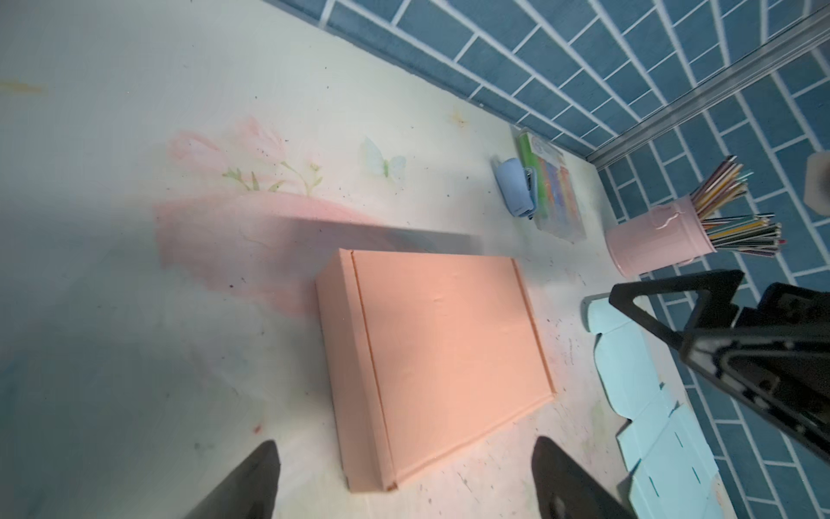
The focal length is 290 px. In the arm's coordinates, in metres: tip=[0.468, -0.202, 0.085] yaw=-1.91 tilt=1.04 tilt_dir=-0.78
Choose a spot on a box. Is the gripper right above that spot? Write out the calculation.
Box: at (439, 370)
Going straight down, the gripper lands at: (315, 444)
Gap right in the image ~ 0.047 m
Gap up in the image ~ 0.032 m
Image right, in the arm's axes = (cos(yaw), sin(yaw)) = (cos(-1.91), sin(-1.91)) = (-0.333, -0.943)
Image up, in the arm's axes = (-sin(yaw), cos(yaw)) = (0.943, -0.333)
Move = gap right * image right + gap up * image up = 0.047 * (-0.333, -0.943) + 0.032 * (0.943, -0.333) = (0.015, -0.055) m
New position = tip + move = (0.468, -0.202) + (0.015, -0.055) = (0.483, -0.257) m
Length of the move = sqrt(0.015**2 + (-0.055)**2) = 0.057 m
Lined up (within 0.02 m)? 0.057 >= 0.02, so no
